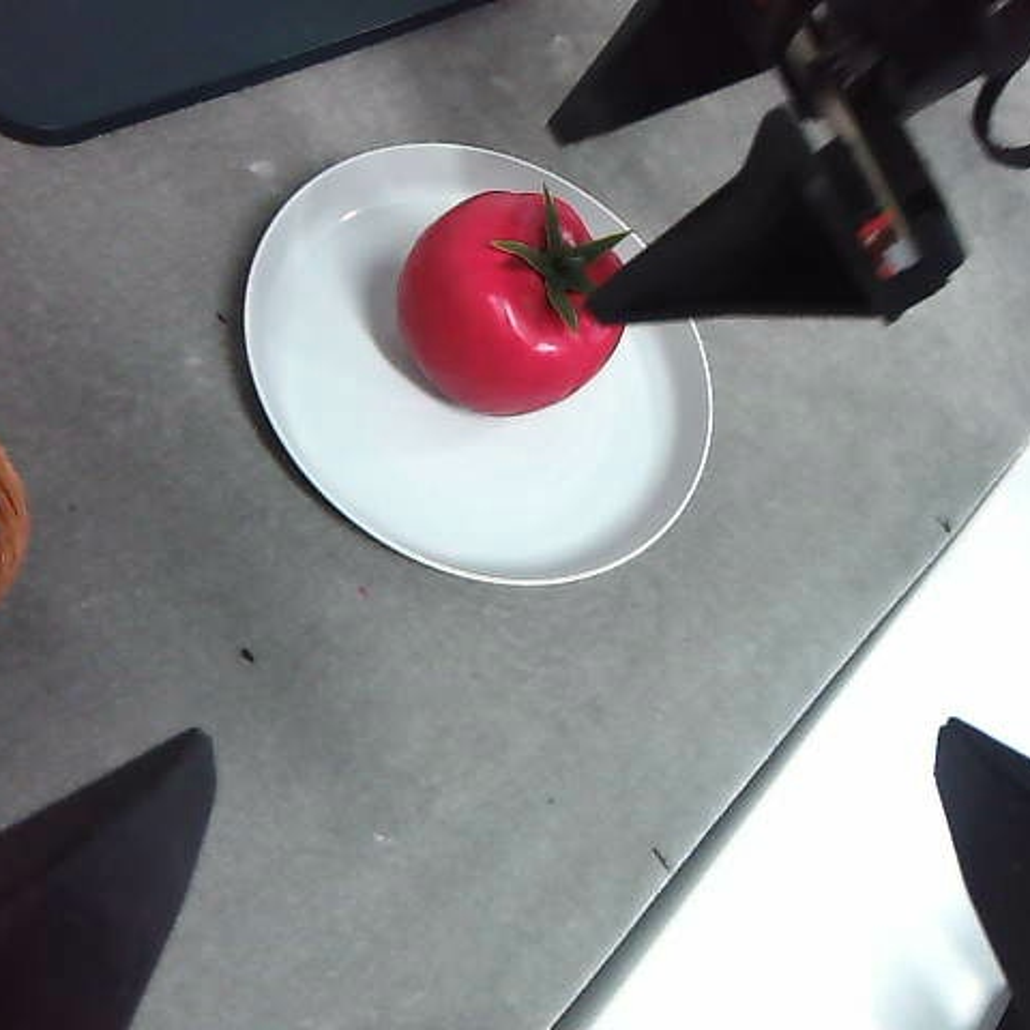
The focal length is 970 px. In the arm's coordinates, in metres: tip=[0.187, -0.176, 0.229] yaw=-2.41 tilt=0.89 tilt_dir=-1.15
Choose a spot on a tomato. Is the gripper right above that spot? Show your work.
Tomato: pixel (498, 301)
Going straight down, the gripper lands at: (336, 906)
Error right in the picture ≈ 0.021 m
Error up in the picture ≈ 0.181 m
Picture right, in the arm's axes = (cos(yaw), sin(yaw)) = (cos(-2.41), sin(-2.41)) = (-0.744, -0.668)
Picture up, in the arm's axes = (-sin(yaw), cos(yaw)) = (0.668, -0.744)
Move = error right · picture right + error up · picture up = 0.021 · (-0.744, -0.668) + 0.181 · (0.668, -0.744) = (0.105, -0.149) m
Goal = tip + move = (0.187, -0.176) + (0.105, -0.149) = (0.292, -0.325) m
Length of the move = √(0.105² + (-0.149)²) = 0.182 m
Lined up (within 0.02 m)? 0.182 ≥ 0.02, so no
